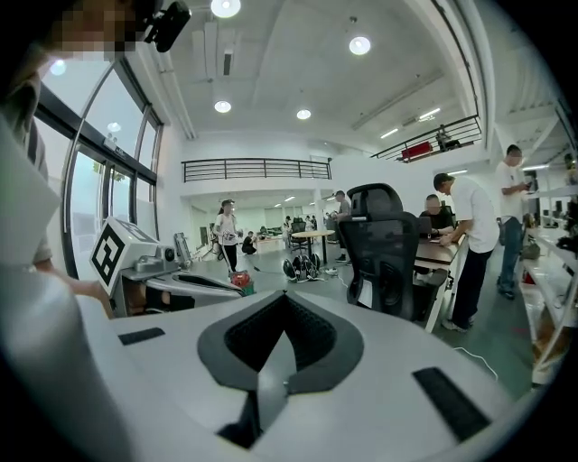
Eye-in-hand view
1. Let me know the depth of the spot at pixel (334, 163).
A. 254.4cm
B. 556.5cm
B
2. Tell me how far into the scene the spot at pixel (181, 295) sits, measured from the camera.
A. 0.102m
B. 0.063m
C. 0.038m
A
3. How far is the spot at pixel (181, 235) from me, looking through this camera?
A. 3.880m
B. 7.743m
A
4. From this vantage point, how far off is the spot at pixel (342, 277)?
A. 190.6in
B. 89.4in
B
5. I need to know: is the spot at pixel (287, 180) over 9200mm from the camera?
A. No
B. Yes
A
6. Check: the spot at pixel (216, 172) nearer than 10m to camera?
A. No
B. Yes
B
